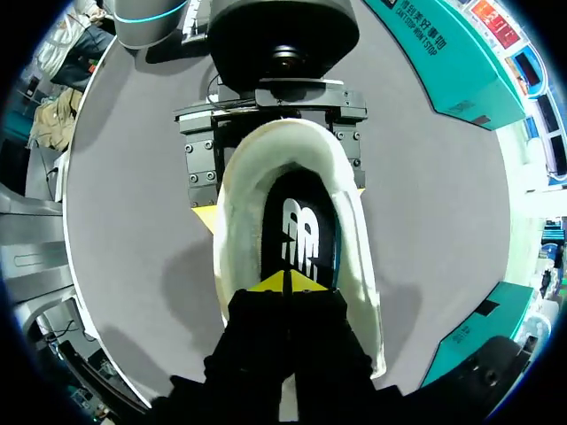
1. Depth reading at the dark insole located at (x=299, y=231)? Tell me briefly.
The dark insole located at (x=299, y=231) sits about 0.126m away.
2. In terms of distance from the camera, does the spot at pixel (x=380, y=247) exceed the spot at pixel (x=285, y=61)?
yes
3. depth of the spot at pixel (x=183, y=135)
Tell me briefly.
Its depth is about 0.165m.
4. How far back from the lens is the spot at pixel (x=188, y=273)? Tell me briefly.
It's about 0.159m away.
